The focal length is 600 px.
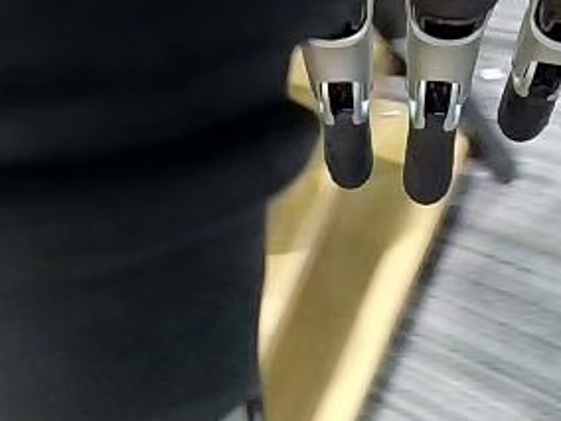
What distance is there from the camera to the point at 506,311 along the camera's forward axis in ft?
1.887

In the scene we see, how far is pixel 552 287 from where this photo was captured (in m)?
0.555

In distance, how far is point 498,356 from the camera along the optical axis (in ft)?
1.868

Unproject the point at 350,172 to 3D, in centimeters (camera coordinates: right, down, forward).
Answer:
(2.0, -1.1, 16.7)

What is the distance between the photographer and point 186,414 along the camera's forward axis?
0.209ft

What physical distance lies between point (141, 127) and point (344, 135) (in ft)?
0.344

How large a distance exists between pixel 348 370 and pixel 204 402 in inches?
20.29

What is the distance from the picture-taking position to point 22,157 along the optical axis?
5.1cm

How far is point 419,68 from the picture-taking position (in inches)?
5.41

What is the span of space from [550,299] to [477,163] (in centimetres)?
15.8

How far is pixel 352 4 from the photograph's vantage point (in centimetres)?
7.2

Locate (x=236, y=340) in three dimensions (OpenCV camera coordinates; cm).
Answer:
(-0.5, 1.4, 6.7)

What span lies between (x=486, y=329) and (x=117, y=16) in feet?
1.954

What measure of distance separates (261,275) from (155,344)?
0.054 feet

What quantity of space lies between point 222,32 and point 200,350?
3.2 centimetres

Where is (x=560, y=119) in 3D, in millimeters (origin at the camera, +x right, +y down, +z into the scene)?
(291, -96, 587)

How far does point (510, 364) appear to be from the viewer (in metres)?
0.561

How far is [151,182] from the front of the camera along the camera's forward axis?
0.054 meters
